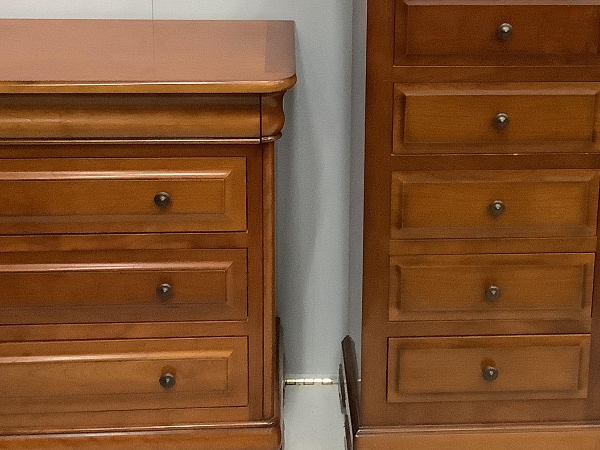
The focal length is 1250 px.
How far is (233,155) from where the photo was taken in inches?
89.0

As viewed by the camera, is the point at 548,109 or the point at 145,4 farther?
the point at 145,4

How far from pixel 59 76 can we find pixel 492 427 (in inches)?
42.0

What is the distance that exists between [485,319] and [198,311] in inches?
21.4

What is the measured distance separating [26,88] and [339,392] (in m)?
1.07

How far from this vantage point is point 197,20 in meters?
2.63

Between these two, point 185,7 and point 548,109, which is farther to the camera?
point 185,7

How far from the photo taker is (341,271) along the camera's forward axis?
9.36 feet

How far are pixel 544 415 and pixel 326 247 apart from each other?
0.64m

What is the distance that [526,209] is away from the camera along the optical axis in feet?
7.63

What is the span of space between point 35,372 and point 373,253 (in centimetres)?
66

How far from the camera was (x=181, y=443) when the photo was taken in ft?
8.03

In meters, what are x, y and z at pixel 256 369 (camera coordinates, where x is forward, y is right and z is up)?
(2.42, -0.08, -0.27)

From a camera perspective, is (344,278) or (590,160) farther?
(344,278)

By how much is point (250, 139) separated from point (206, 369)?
464 mm

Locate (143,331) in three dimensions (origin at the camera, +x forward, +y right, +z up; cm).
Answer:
(239, -29, -20)

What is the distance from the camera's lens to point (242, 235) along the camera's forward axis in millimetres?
2325

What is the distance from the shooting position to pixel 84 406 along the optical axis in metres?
2.43

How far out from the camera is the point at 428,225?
234cm

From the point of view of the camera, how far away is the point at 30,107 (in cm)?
221

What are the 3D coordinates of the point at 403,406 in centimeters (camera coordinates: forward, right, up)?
(247, 20, -35)
